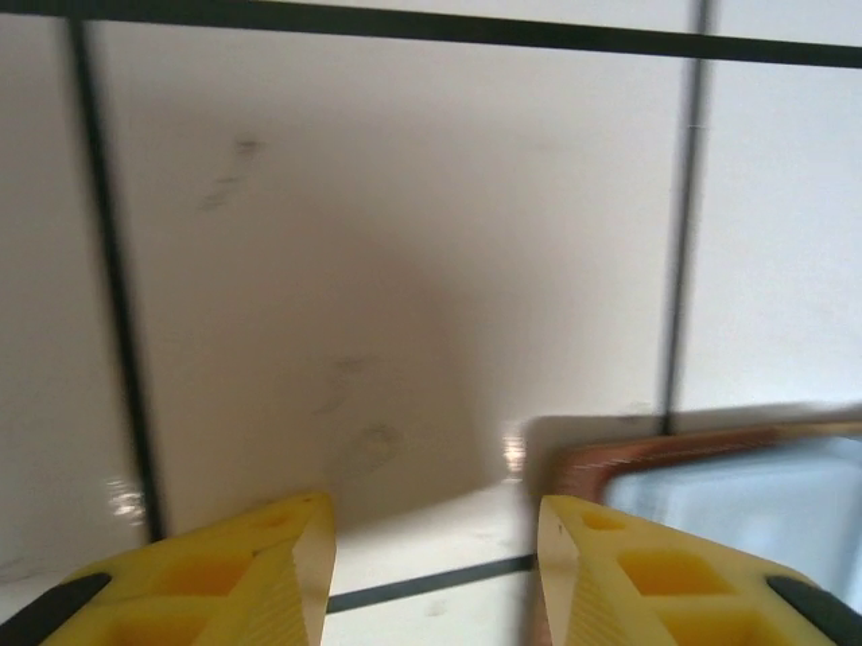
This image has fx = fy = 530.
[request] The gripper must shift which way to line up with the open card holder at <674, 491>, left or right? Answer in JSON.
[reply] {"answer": "right"}
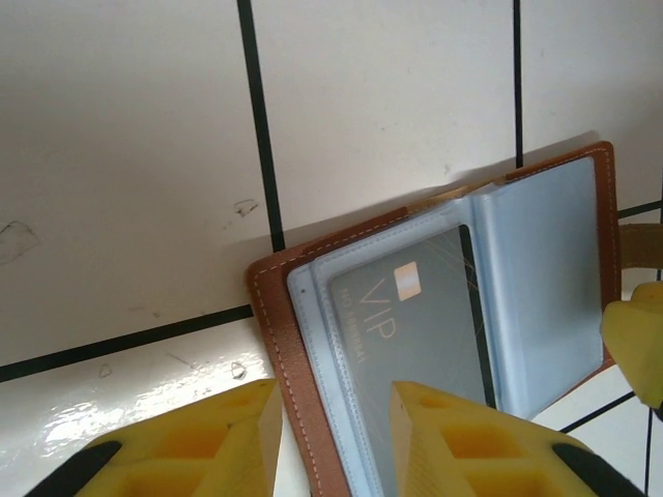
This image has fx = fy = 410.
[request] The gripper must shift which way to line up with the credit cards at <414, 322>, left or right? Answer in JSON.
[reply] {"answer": "right"}
